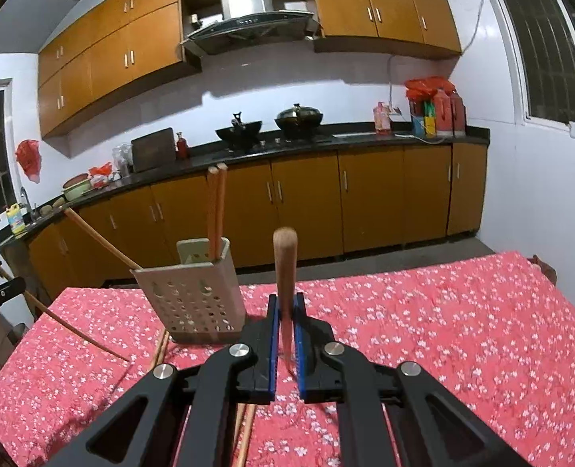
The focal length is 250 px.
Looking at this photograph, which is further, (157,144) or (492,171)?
(157,144)

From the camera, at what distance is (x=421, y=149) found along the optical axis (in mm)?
1284

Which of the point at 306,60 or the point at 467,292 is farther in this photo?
the point at 306,60

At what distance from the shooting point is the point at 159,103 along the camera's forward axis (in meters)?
1.622

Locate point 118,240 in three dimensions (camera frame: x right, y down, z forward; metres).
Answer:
(-1.224, 0.042, 1.480)

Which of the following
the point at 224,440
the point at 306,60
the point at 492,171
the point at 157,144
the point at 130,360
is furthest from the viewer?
the point at 157,144

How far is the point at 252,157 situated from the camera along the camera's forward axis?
4.272ft

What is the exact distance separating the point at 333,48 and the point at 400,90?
637 mm

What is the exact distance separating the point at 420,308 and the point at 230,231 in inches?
50.61

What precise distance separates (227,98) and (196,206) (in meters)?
0.913

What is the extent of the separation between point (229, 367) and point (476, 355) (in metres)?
0.338

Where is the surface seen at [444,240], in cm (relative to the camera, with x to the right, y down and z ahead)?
(121.1, 4.5, 162.6)

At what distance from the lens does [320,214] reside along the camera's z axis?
145.7 cm

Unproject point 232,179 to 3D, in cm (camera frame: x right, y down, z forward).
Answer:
(-30.9, -30.6, 135.1)

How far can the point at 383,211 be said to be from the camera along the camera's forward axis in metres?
1.454

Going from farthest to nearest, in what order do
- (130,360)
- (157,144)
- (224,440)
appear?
(157,144) → (130,360) → (224,440)

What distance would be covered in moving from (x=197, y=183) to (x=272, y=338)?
1.407m

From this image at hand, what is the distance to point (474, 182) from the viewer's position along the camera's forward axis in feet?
4.462

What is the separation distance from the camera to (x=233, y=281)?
0.312 metres

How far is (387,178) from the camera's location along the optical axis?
1.366 m

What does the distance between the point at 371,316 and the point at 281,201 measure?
3.704 feet

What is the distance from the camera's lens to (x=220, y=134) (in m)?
1.463

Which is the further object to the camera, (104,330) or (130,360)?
(104,330)
